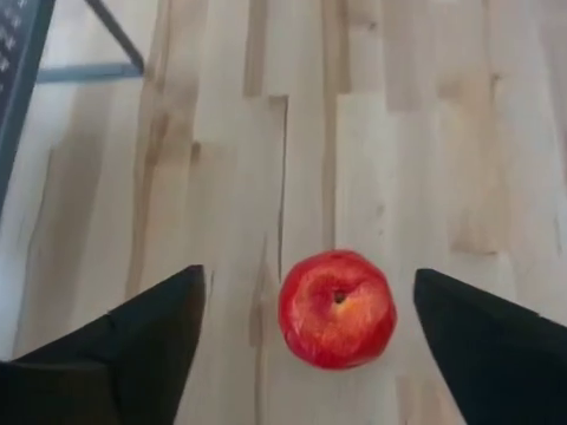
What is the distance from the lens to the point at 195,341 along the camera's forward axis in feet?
0.324

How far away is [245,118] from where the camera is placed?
1.146ft

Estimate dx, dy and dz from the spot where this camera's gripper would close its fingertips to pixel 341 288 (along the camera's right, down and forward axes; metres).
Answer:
(0.027, 0.026, 0.120)

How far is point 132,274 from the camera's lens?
12.60 inches

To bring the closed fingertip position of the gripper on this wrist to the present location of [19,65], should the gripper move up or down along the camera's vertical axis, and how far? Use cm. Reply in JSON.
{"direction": "up", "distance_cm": 10.9}

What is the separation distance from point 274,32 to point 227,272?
236 millimetres

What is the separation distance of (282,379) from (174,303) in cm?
22.7

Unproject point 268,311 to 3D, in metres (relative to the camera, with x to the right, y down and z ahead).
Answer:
(-0.012, 0.077, 0.297)

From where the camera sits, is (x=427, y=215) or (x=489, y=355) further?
(x=427, y=215)

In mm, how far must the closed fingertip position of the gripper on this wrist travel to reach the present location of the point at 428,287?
31

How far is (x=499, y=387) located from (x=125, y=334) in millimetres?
70

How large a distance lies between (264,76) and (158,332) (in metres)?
0.324

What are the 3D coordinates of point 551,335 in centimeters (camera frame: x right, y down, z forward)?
(4.7, 2.2, 6.7)

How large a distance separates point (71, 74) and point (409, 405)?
433 mm

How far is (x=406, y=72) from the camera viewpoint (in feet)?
1.123

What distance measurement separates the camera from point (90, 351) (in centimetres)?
6.0

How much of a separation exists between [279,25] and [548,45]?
9.45 inches

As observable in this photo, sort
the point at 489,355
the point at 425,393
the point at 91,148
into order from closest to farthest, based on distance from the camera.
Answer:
the point at 489,355, the point at 425,393, the point at 91,148

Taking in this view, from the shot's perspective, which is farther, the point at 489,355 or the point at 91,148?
the point at 91,148

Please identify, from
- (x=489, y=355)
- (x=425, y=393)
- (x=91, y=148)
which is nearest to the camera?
(x=489, y=355)

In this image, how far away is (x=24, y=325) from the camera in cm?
31.9

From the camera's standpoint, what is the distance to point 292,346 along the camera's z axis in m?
0.233

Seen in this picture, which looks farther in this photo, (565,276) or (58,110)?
(58,110)

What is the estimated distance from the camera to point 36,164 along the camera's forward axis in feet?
1.194

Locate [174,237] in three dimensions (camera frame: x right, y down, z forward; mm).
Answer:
(-93, 22, 325)

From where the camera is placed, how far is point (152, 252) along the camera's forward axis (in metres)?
0.323

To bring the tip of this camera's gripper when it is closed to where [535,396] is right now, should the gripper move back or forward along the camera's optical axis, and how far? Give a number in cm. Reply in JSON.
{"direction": "back", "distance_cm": 4.5}
